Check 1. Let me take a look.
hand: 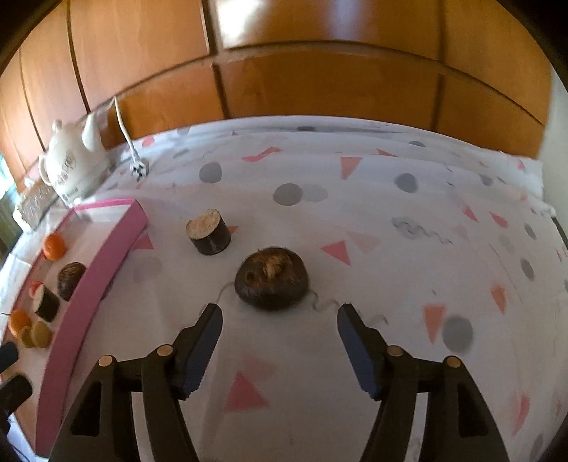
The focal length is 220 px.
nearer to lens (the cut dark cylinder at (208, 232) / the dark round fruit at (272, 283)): dark round fruit
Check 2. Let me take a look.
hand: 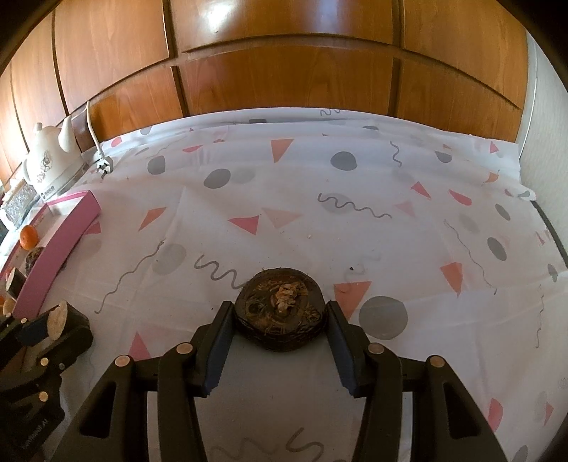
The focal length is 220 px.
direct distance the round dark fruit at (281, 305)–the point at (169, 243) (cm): 11
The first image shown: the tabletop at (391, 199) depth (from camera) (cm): 20
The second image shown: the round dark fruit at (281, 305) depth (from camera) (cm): 10
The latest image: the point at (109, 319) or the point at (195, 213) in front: point at (109, 319)
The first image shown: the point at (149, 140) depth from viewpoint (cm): 34
